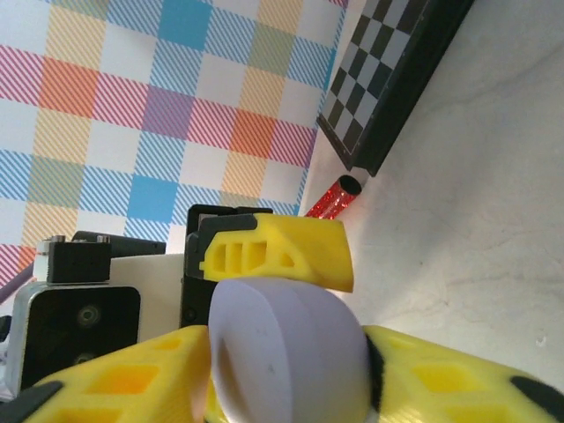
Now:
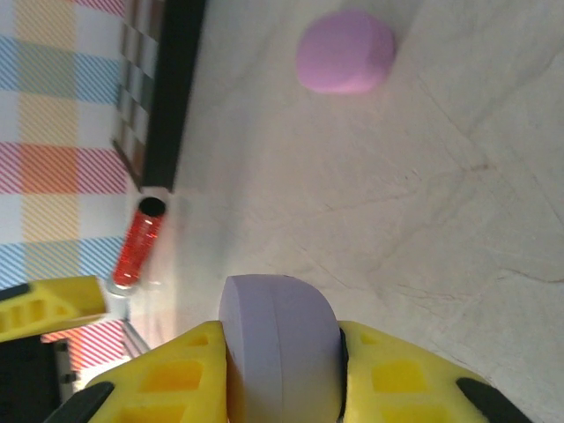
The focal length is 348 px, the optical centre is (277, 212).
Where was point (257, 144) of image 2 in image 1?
[513, 148]
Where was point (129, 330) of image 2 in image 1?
hidden
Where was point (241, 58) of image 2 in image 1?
[511, 61]
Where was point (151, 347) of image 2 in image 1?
hidden
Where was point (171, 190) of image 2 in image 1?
[374, 174]
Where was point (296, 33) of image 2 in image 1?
out of view
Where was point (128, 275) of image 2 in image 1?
hidden
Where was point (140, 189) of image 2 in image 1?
[347, 166]
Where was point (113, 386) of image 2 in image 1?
on the gripper
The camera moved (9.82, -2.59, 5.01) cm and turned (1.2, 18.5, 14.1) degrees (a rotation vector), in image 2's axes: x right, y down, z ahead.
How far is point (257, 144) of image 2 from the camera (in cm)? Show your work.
Match in image 1: (513, 148)
Lens distortion: small
Without the rotation = (513, 148) rotated by (-1.2, -18.5, -14.1) degrees = (357, 128)
Shift in x = 357 - 257 = 100 px
Pixels from centre = 357 - 277 = 80 px
Depth = (focal length * move right - pixels from centre * move ahead) / shift = (348 * 9.82 - 80 * 5.01) / 100 = (3417.36 - 400.8) / 100 = 3016.56 / 100 = 30.2 cm
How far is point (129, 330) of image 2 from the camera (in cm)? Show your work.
Match in image 1: hidden, so can't triangulate
Depth by eye: about 67.9 cm
